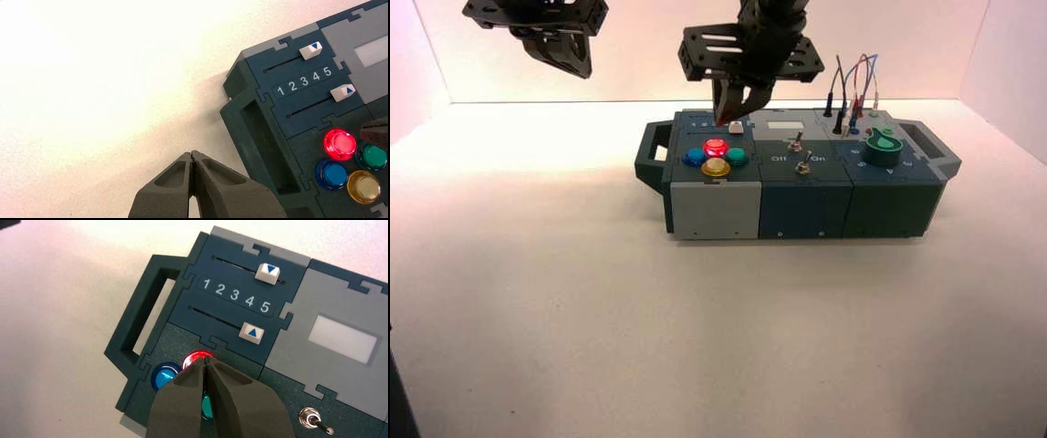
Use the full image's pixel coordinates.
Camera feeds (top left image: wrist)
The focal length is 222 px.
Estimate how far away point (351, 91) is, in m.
0.227
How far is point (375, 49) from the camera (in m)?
0.254
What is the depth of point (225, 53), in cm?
34.1
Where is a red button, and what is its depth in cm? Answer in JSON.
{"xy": [339, 143], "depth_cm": 22.3}
